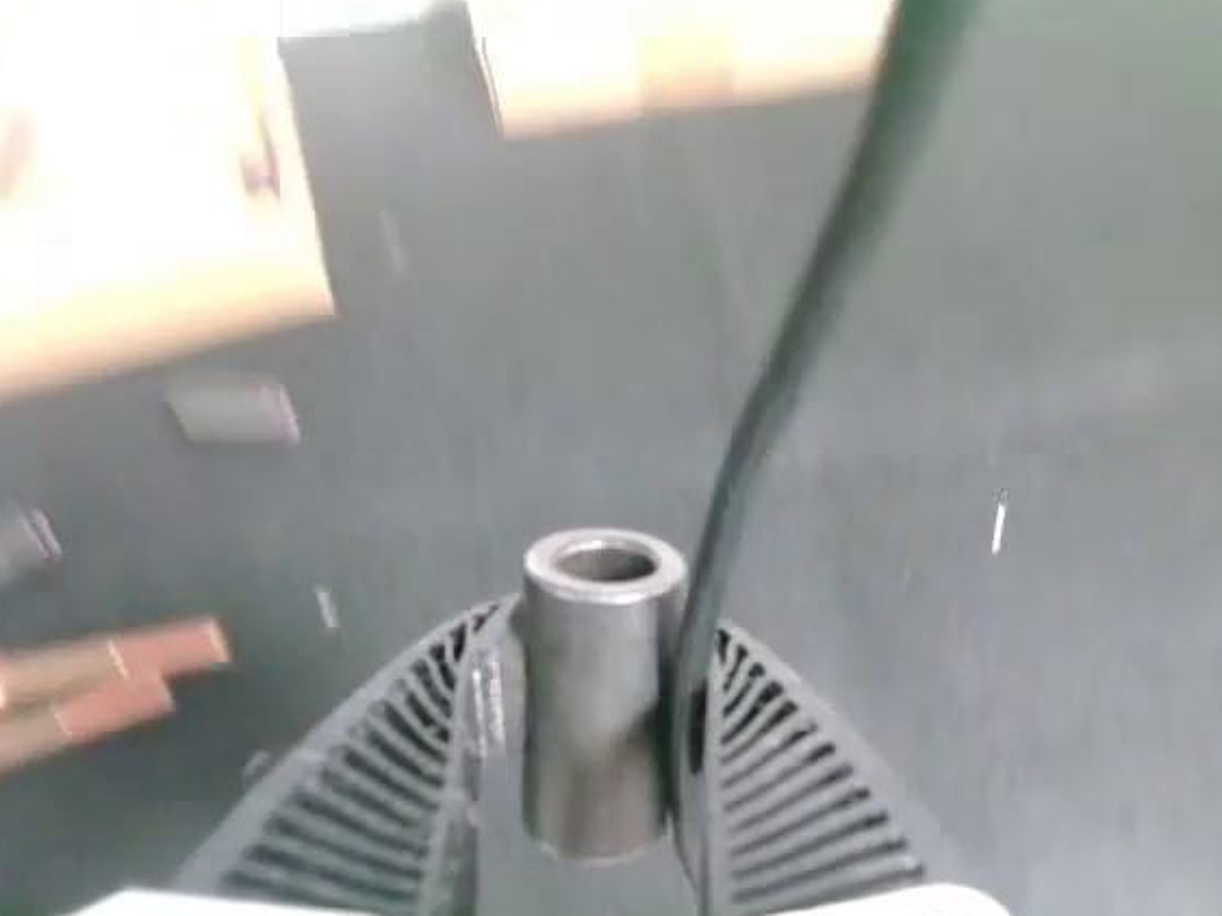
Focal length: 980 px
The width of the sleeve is 1.7cm.
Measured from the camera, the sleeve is 11.7cm away.
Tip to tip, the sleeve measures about 4.2cm.
